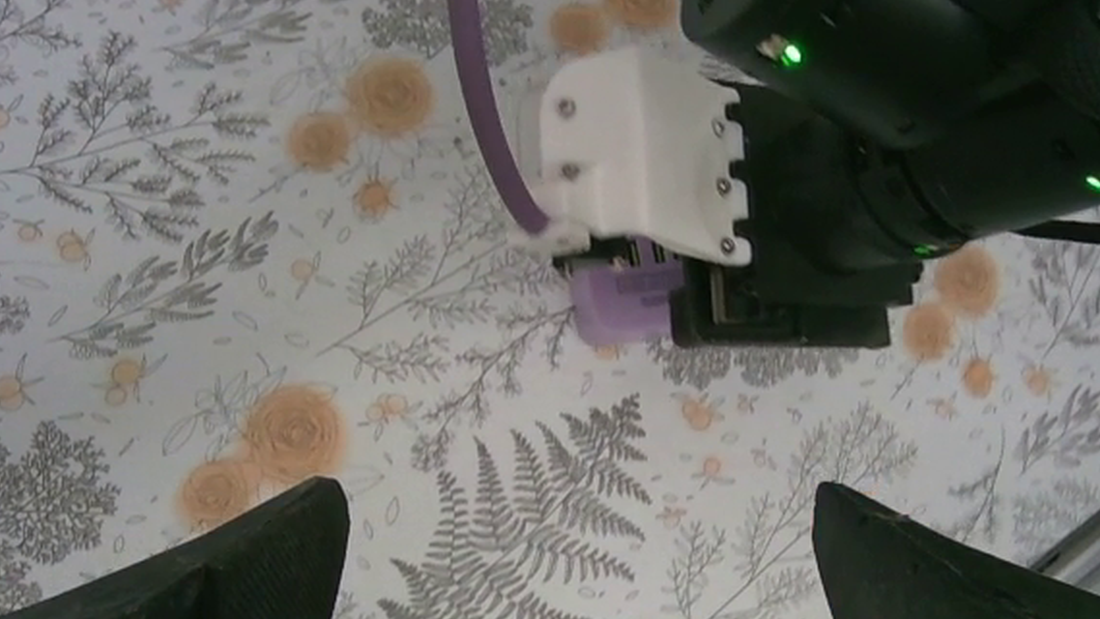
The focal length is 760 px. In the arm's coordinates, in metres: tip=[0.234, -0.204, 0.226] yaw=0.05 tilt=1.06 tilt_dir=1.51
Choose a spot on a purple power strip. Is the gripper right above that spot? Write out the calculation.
Purple power strip: at (619, 300)
Going straight down, the gripper lands at: (495, 519)
Gap right in the picture: about 0.053 m
Gap up in the picture: about 0.099 m
Picture right, in the arm's axes = (cos(yaw), sin(yaw)) = (cos(0.05), sin(0.05)) = (0.999, 0.050)
Picture up, in the arm's axes = (-sin(yaw), cos(yaw)) = (-0.050, 0.999)
Move = gap right * picture right + gap up * picture up = 0.053 * (0.999, 0.050) + 0.099 * (-0.050, 0.999) = (0.048, 0.102) m
Goal = tip + move = (0.234, -0.204) + (0.048, 0.102) = (0.282, -0.102) m
Distance to move = sqrt(0.048^2 + 0.102^2) = 0.113 m
Lined up (within 0.02 m)? 0.113 >= 0.02, so no
